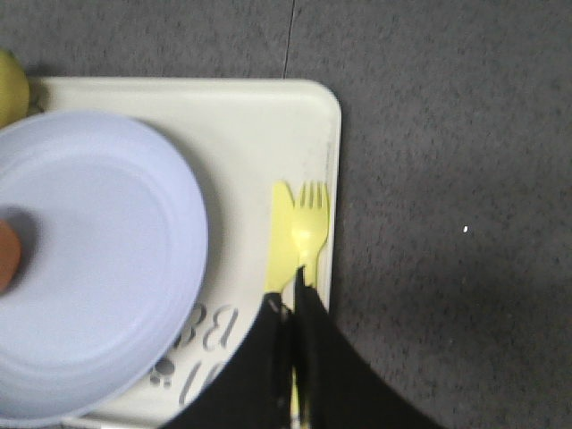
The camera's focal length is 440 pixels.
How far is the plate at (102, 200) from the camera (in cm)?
31.0
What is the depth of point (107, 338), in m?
0.305
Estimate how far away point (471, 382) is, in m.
0.269
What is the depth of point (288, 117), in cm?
33.5
